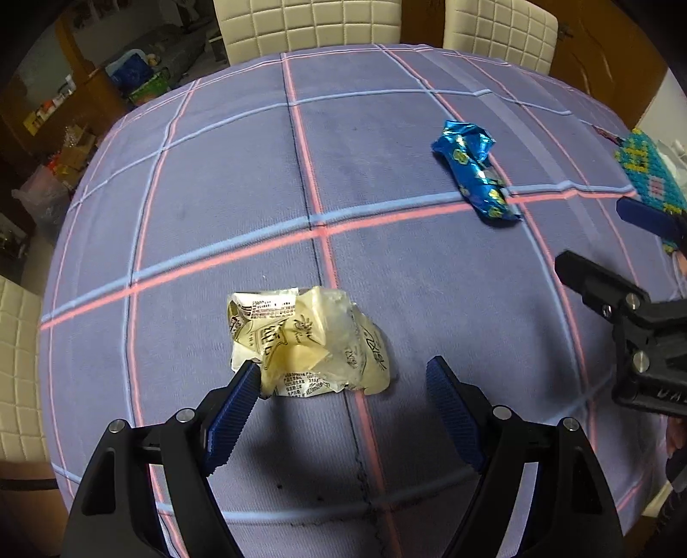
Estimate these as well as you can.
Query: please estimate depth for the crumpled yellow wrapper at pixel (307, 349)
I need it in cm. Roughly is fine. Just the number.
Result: 11
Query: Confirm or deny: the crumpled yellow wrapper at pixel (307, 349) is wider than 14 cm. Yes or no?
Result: no
